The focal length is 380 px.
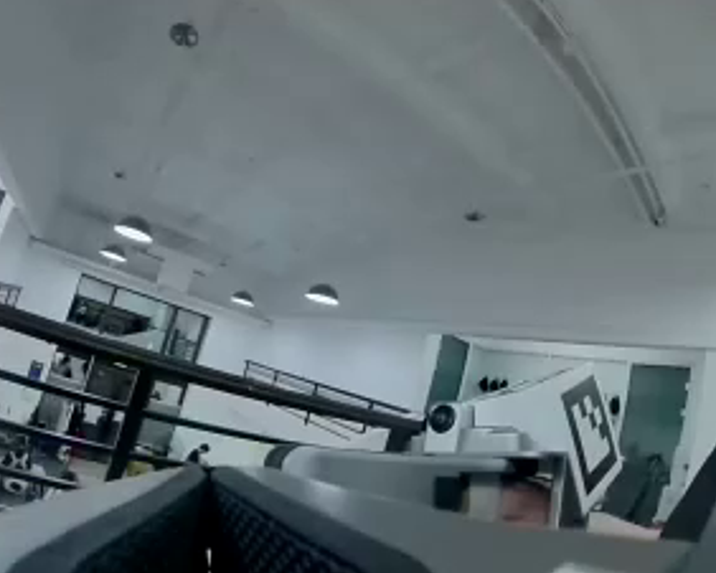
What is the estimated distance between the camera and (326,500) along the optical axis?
3.25 inches

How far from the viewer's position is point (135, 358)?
3.970 feet

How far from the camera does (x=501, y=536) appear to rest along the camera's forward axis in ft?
0.230

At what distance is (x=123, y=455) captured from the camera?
46.08 inches

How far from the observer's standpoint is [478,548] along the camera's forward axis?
6.7 cm
